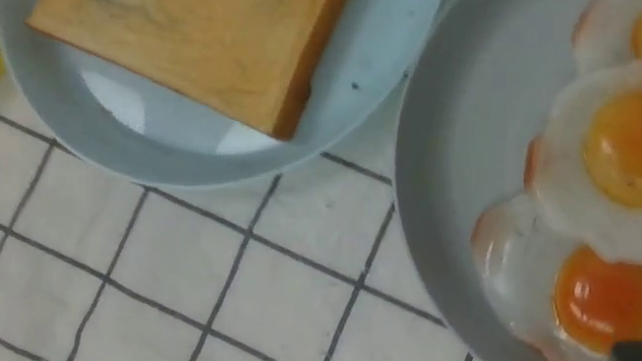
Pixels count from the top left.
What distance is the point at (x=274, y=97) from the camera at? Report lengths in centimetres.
33.0 cm, roughly.

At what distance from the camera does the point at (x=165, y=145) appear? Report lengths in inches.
14.2 in or so.

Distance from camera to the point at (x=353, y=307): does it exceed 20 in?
nope

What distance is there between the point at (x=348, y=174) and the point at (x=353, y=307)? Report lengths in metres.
They're about 0.049 m apart.

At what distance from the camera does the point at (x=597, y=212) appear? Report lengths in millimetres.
I'd say 283 mm.

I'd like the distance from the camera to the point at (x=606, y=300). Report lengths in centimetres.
28.1 cm.

